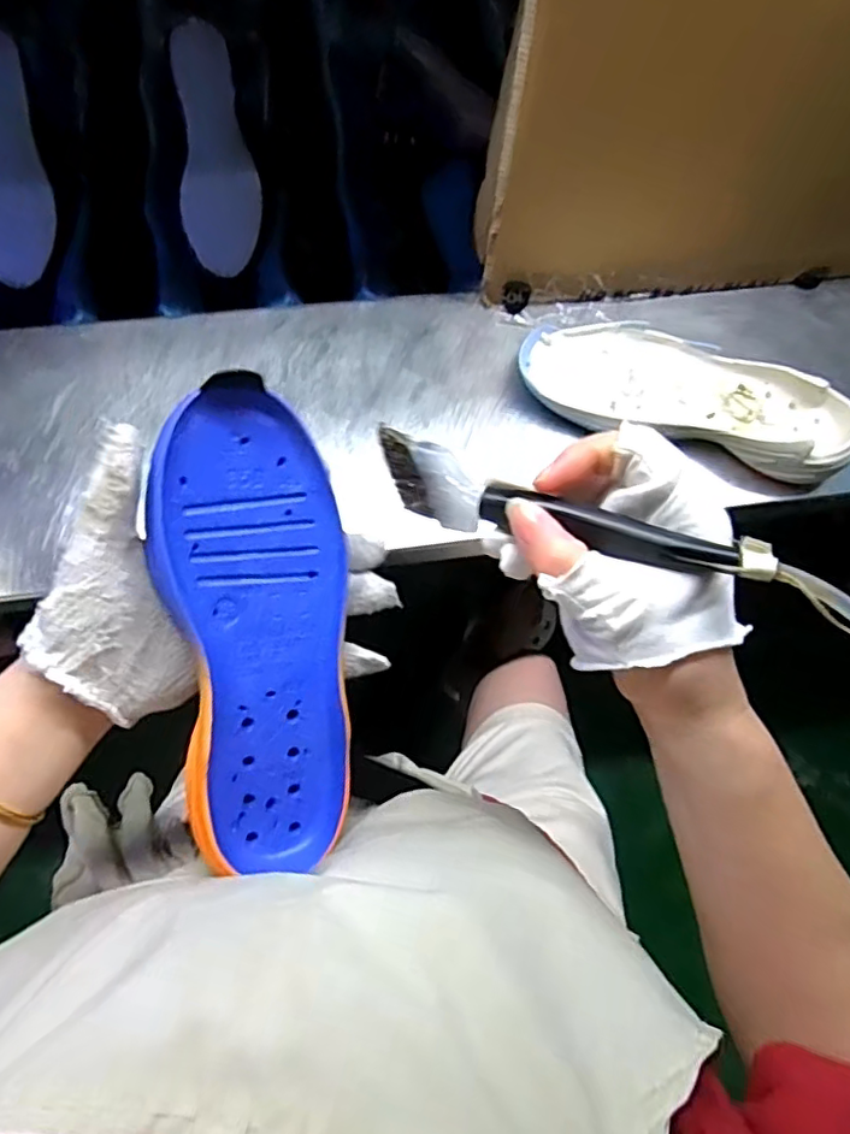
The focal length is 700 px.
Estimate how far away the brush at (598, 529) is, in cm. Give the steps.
Edges: (384, 457), (774, 579)
True size across the view ≈ 16.3 cm
Size in pixels = √((774 − 384)² + (579 − 457)²) = 409 px
Distance = focal length × true size ÷ size in pixels = 700 × 16.3 ÷ 409 = 27.9 cm
